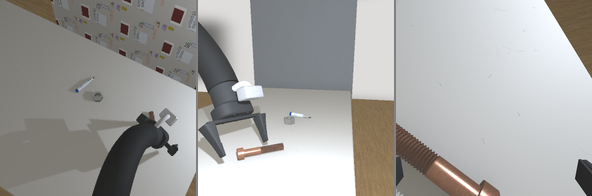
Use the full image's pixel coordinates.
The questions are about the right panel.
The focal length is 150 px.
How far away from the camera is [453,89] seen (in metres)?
0.14

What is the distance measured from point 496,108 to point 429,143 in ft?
0.21

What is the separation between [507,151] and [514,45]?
0.11m

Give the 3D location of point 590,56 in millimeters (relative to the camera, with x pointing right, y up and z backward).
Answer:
(890, 384, -1394)

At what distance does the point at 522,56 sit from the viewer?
0.526 feet

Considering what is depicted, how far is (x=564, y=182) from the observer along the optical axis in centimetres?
12.4

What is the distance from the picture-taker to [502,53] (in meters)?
0.16

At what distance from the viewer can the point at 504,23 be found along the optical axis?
0.17 meters

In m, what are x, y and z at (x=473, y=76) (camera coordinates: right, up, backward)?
(-0.020, 0.021, -0.144)

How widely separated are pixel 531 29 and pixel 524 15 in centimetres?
2.3

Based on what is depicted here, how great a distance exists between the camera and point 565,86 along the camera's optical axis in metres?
0.15

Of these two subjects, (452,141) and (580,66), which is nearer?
(452,141)

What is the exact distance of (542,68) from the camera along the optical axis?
0.16 m

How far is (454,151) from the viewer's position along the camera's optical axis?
0.12 metres

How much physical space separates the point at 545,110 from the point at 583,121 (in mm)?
38

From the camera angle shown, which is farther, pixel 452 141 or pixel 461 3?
pixel 461 3

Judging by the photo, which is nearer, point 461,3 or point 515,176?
point 515,176
